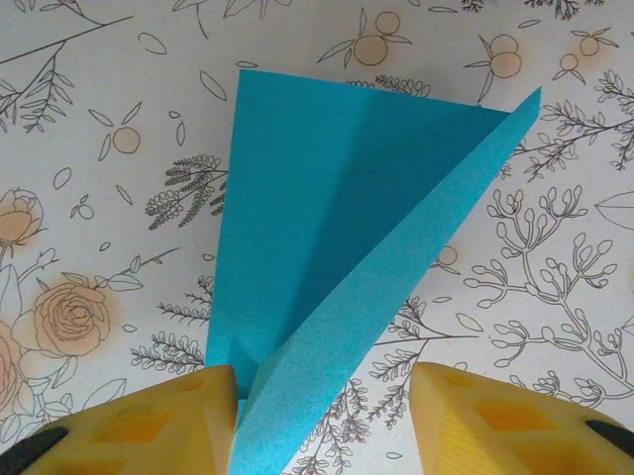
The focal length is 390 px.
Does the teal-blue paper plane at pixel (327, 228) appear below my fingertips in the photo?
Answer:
no
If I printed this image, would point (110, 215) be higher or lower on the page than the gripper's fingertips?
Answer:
higher
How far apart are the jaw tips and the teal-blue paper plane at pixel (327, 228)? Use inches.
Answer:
2.0
